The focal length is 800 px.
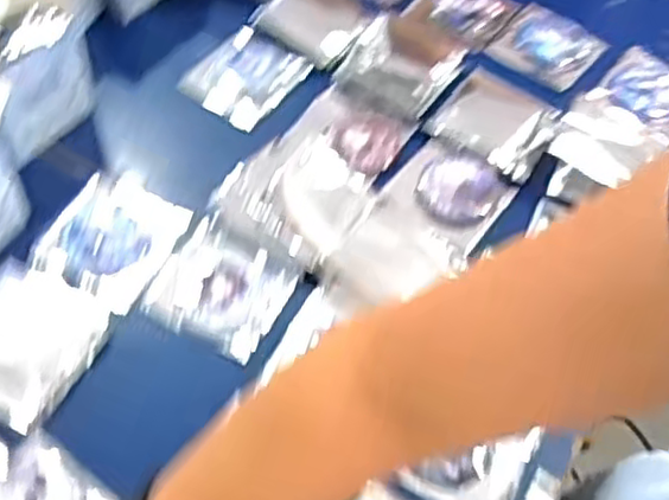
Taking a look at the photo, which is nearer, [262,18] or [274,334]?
[274,334]

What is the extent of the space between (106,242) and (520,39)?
0.474 metres

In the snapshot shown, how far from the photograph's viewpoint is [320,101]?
2.485 ft

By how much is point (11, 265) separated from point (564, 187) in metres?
0.467

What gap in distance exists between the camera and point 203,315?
614mm

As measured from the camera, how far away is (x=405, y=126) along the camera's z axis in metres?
0.740

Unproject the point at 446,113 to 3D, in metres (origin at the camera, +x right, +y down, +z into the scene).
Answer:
(0.105, -0.129, 0.750)

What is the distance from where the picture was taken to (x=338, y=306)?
0.632 meters

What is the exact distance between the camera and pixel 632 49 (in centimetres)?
83.1

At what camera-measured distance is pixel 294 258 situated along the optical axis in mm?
641

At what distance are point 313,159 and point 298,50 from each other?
0.180 m

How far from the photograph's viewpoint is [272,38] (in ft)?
2.587

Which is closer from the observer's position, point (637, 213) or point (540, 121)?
point (637, 213)

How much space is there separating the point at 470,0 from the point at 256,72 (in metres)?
0.257

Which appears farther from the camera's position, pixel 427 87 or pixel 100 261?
pixel 427 87

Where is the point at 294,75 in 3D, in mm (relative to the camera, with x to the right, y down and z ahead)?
(-39, -170, 776)

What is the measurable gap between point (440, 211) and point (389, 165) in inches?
2.57

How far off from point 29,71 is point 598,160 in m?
0.485

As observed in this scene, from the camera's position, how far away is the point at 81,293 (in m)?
0.607

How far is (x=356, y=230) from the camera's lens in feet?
2.157

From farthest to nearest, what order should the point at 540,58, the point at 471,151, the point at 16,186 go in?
the point at 540,58 > the point at 471,151 > the point at 16,186

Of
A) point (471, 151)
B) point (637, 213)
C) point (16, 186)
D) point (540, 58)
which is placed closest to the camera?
point (637, 213)

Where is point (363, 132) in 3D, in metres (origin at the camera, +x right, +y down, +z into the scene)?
(0.027, -0.108, 0.731)
